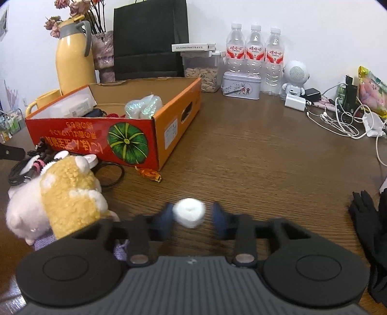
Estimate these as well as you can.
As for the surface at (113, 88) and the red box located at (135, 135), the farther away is the surface at (113, 88).
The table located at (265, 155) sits 249 millimeters from the camera.
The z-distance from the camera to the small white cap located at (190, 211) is 142 millimeters.
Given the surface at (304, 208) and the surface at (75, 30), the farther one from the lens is the surface at (75, 30).
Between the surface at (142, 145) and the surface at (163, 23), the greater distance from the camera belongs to the surface at (163, 23).
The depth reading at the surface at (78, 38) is 396 millimeters.
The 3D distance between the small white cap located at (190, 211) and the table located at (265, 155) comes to 161 millimeters.
